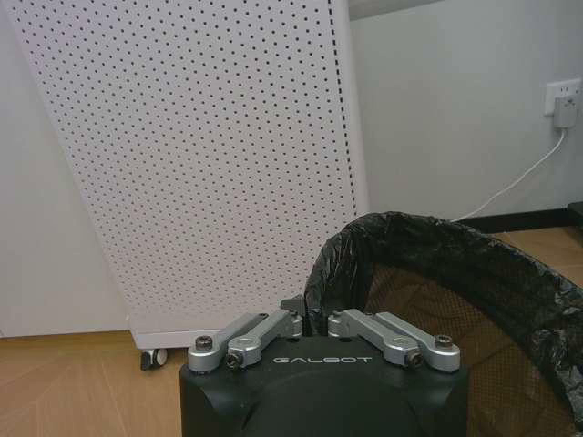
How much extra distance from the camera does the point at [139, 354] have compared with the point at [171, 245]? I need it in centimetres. About 17.5 cm further away.
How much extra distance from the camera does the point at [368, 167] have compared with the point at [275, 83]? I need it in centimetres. About 55.0 cm further away.
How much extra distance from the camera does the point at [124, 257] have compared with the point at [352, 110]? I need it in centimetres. About 15.6 cm further away.
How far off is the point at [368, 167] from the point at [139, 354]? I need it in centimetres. Roughly 82.2 cm.
